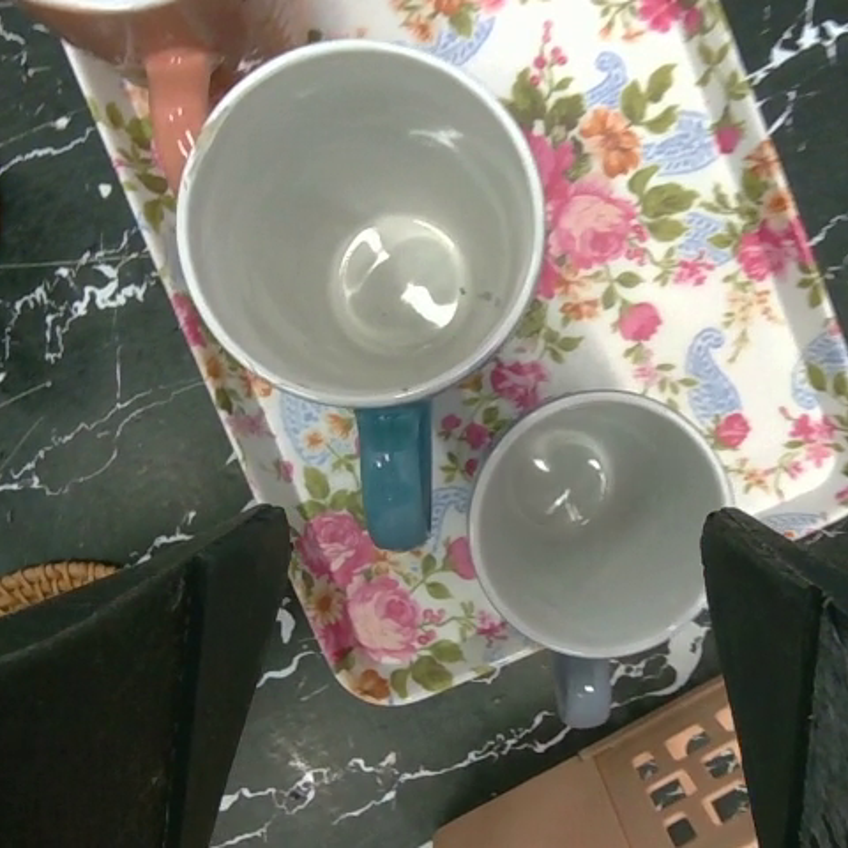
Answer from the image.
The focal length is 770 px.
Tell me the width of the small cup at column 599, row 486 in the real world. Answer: 66 mm
